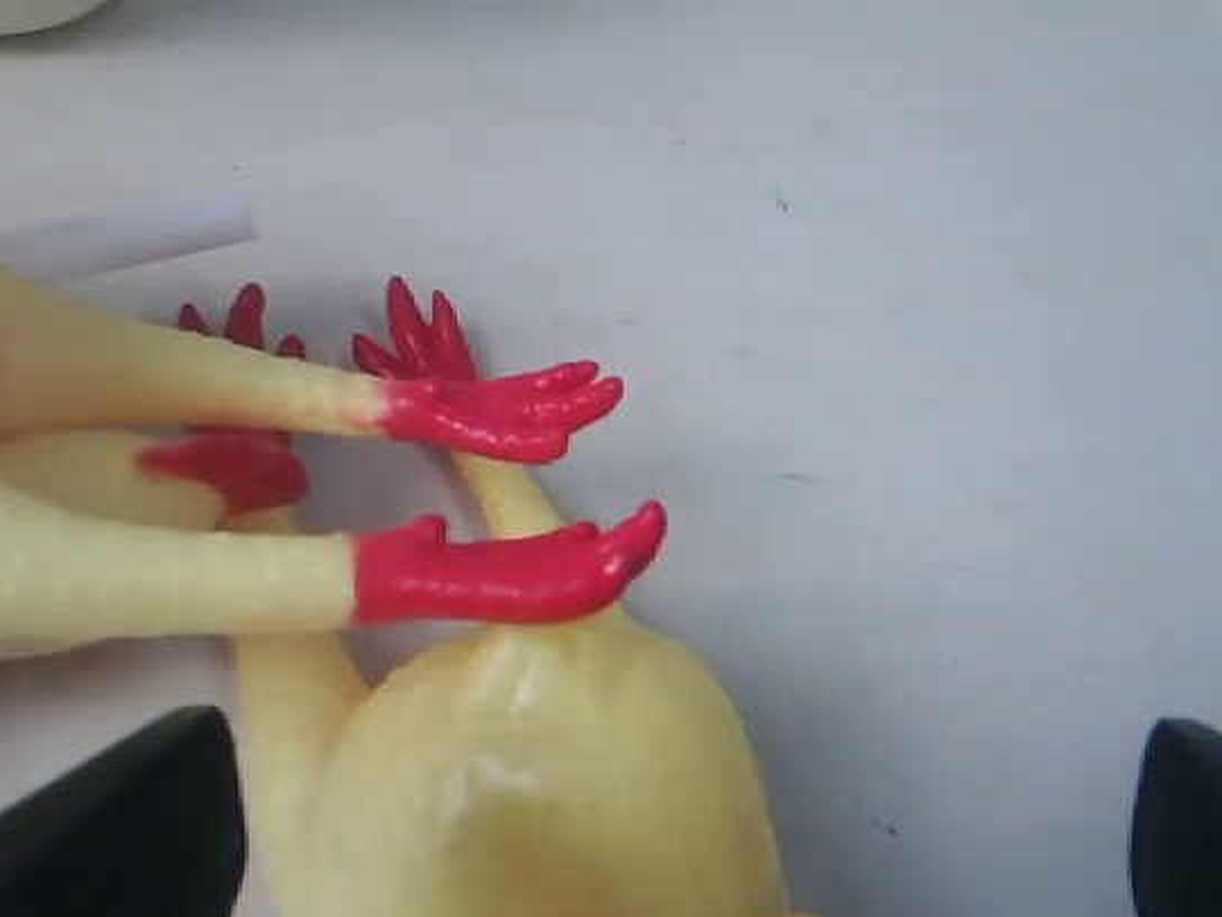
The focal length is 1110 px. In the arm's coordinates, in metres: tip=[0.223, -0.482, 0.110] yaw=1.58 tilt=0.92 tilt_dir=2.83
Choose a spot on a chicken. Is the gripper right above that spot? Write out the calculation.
Chicken: at (517, 838)
Where the gripper would land: (549, 874)
Offset right in the image ≈ -0.004 m
Offset up in the image ≈ 0.005 m
Image right, in the arm's axes = (cos(yaw), sin(yaw)) = (cos(1.58), sin(1.58)) = (-0.009, 1.000)
Image up, in the arm's axes = (-sin(yaw), cos(yaw)) = (-1.000, -0.009)
Move = offset right · image right + offset up · image up = -0.004 · (-0.009, 1.000) + 0.005 · (-1.000, -0.009) = (-0.005, -0.004) m
Goal = tip + move = (0.223, -0.482) + (-0.005, -0.004) = (0.218, -0.486) m
Length of the move = √((-0.005)² + (-0.004)²) = 0.006 m
Lined up (within 0.02 m)? 0.006 < 0.02, so yes
